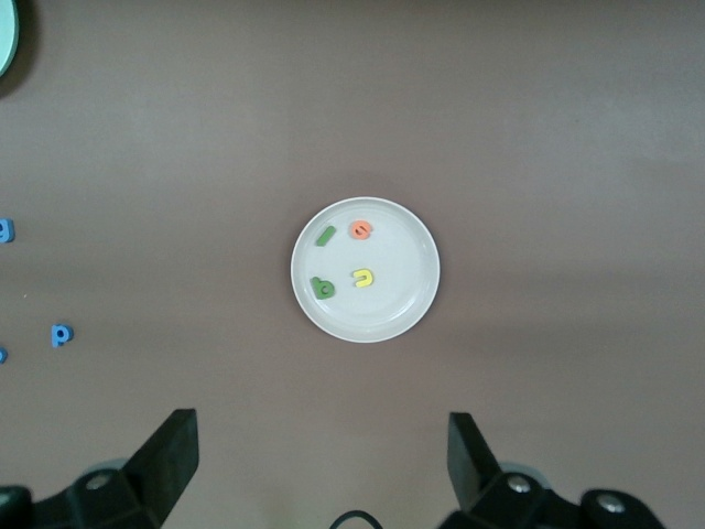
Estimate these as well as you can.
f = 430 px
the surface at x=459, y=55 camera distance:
53.7 cm
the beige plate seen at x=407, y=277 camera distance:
58.7 cm
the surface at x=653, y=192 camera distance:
56.3 cm
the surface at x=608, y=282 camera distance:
58.7 cm
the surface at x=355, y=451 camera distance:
64.6 cm
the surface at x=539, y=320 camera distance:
59.9 cm
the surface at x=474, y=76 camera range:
54.1 cm
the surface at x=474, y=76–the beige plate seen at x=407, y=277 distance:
27.3 cm
